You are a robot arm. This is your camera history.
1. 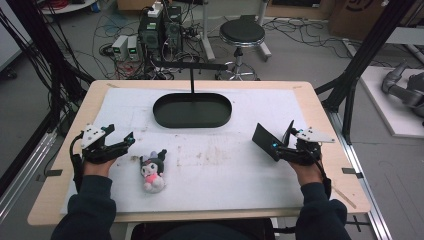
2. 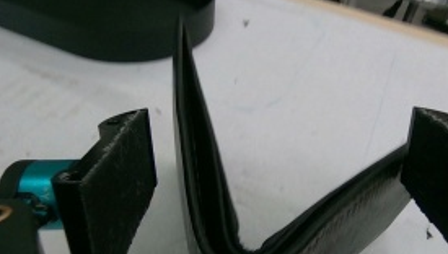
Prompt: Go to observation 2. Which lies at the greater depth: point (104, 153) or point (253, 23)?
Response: Point (253, 23).

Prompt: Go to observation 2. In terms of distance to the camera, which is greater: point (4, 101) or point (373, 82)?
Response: Point (373, 82).

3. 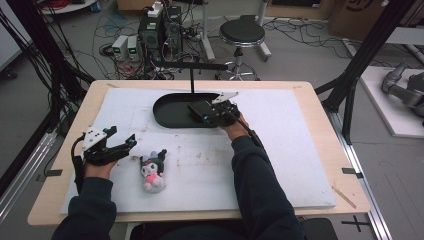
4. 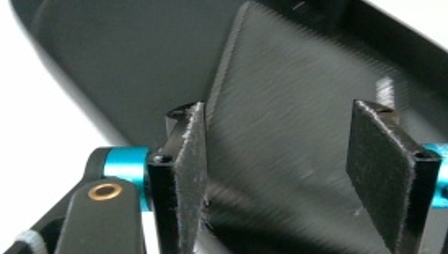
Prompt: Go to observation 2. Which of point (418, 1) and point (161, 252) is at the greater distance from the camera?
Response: Point (418, 1).

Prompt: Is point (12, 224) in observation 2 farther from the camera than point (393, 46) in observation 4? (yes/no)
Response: No.

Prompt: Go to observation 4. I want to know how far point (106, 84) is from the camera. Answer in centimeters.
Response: 18.6cm.

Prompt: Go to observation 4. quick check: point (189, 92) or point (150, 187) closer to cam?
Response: Point (150, 187).

